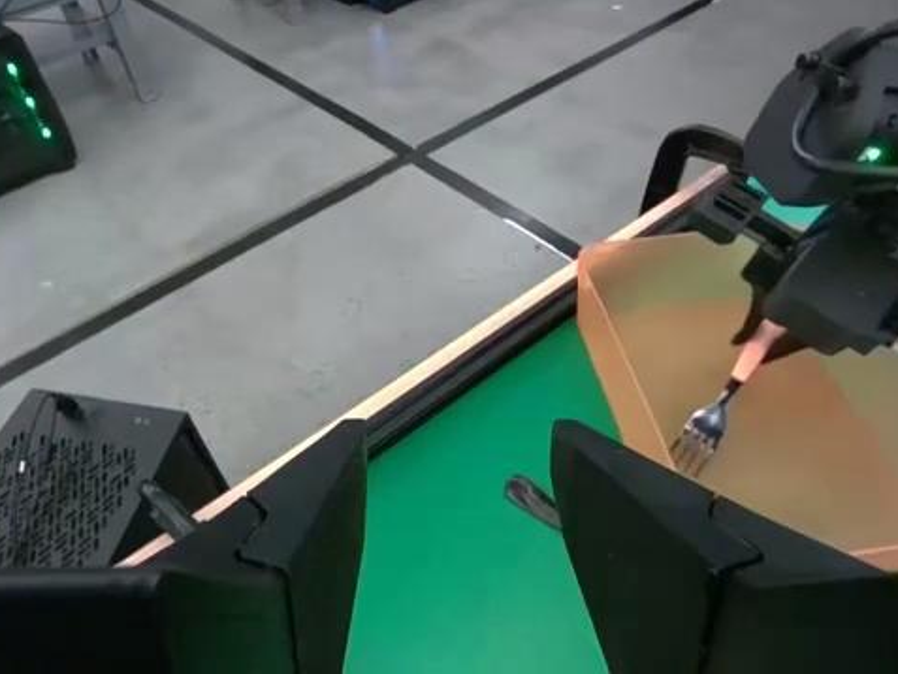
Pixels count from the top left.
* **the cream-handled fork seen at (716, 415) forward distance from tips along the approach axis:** 28.8 centimetres
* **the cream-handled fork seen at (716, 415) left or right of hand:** Right
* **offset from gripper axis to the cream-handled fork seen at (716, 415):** 20.9 centimetres to the right, then 13.9 centimetres down
